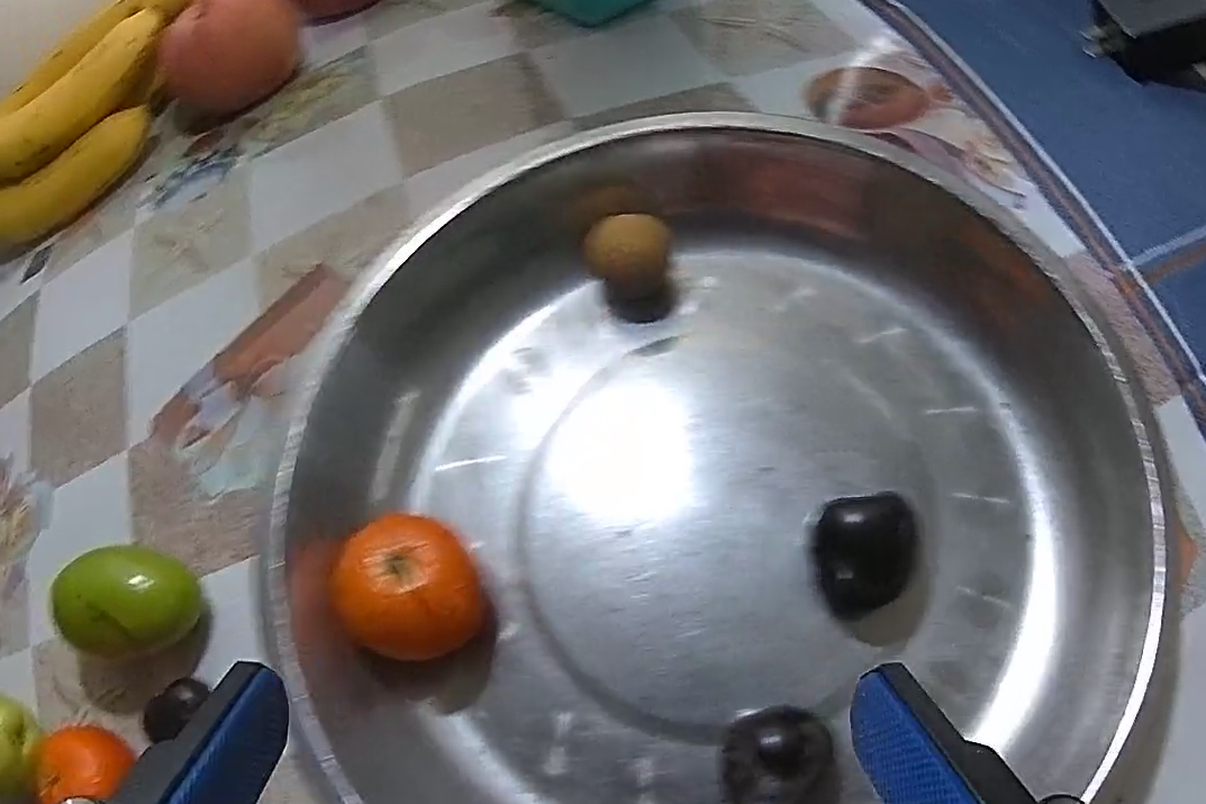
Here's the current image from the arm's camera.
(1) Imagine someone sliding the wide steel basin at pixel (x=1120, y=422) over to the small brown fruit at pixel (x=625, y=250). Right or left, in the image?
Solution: Left.
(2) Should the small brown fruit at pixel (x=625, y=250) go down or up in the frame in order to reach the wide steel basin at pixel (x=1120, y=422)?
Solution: Down.
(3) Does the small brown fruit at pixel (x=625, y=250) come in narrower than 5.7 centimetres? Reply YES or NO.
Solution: YES.
